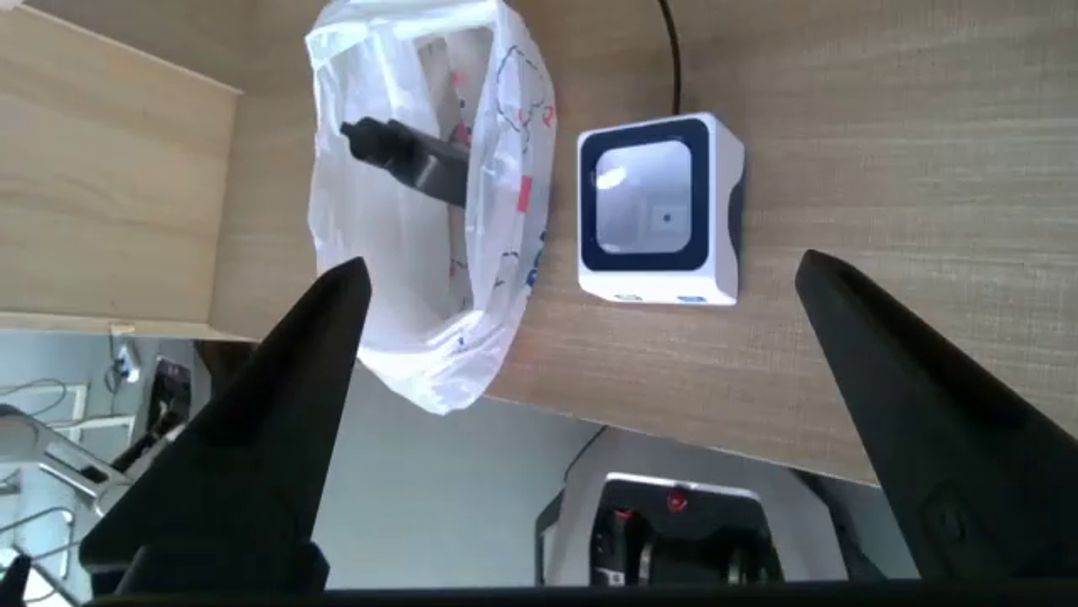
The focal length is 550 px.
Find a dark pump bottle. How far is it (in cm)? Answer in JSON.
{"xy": [405, 155], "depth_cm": 40.1}
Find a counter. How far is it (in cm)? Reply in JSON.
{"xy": [910, 220], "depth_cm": 30.8}
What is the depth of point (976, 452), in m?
0.072
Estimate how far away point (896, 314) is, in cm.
9.5
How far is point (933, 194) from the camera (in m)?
0.304
